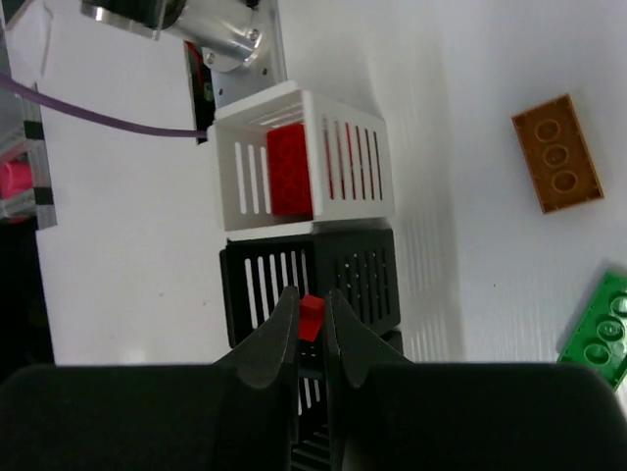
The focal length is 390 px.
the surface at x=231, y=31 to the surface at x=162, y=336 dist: 36.2 centimetres
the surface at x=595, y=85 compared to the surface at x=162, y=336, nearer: the surface at x=595, y=85
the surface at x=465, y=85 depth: 26.1 centimetres
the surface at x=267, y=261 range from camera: 29.0 centimetres
